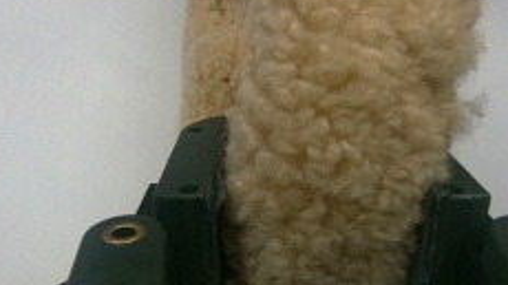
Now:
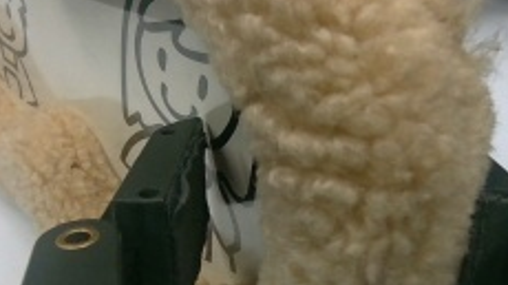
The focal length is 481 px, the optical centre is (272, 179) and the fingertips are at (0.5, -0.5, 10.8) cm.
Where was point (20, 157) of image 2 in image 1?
[196, 54]
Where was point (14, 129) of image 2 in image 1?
[208, 34]
